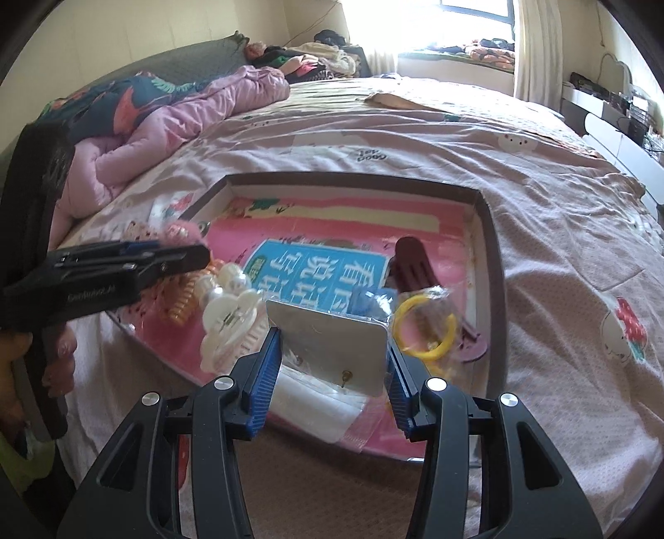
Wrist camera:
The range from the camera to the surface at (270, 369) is 94mm.
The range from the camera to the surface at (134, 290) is 95mm.
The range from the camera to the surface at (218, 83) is 752mm.
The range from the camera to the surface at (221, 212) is 300mm.
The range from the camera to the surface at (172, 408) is 67mm.
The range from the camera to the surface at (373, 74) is 1932mm.
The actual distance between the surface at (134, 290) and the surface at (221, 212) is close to 227mm.
